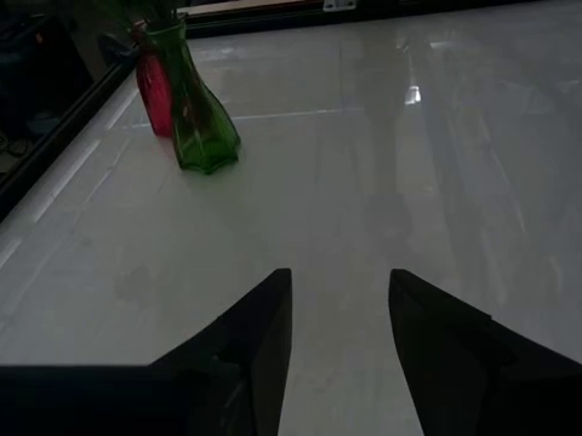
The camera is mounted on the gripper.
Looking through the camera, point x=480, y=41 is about 19.1 in away.
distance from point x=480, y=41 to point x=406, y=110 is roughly 7.2 in
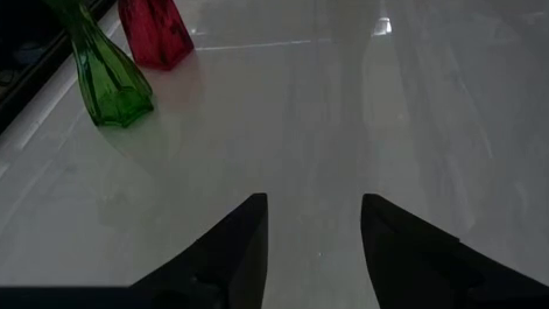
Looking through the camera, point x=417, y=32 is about 15.8 in away.
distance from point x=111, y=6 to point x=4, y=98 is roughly 9.0 in
